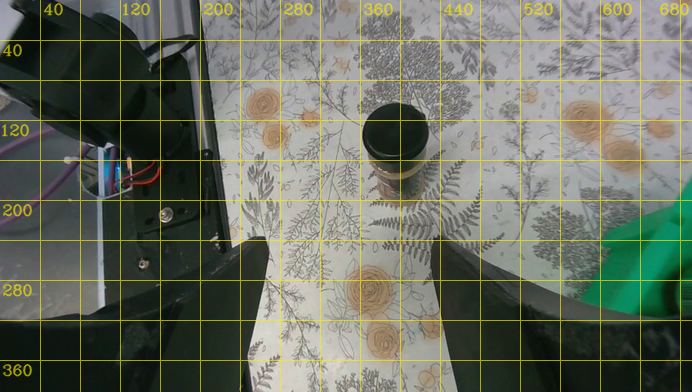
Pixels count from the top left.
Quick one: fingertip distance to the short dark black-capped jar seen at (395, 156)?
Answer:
approx. 0.082 m
